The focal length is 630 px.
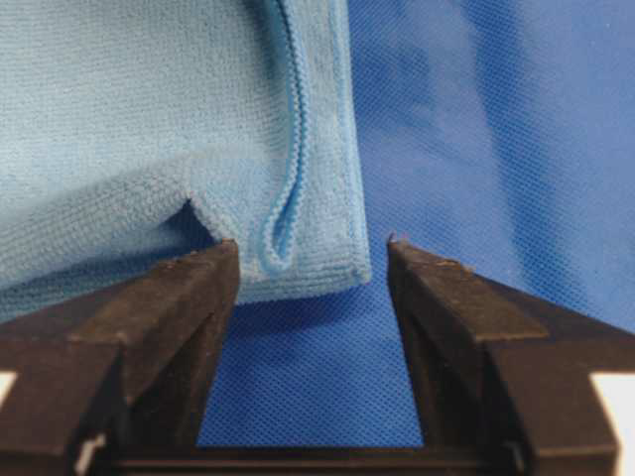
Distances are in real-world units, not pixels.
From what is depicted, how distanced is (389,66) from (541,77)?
4.6cm

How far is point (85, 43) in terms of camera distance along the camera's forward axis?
0.183m

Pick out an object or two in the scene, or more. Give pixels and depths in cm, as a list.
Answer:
- towel (148, 128): 18.4 cm

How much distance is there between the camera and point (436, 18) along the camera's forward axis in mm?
199

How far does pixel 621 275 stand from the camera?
178mm

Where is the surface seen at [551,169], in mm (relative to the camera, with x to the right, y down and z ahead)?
(72, -19, 185)

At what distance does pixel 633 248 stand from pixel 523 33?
0.073 metres

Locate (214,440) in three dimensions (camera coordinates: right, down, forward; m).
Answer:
(-0.025, 0.057, 0.173)

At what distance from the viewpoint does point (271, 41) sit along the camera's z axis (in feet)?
0.603

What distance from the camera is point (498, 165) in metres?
0.187

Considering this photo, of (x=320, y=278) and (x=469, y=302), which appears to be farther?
(x=320, y=278)

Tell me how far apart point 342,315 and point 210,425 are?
0.048m

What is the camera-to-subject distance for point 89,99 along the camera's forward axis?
18.7 centimetres

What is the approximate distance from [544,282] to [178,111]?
11.7cm

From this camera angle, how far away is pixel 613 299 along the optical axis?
0.177 metres

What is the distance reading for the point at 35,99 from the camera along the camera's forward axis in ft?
0.612
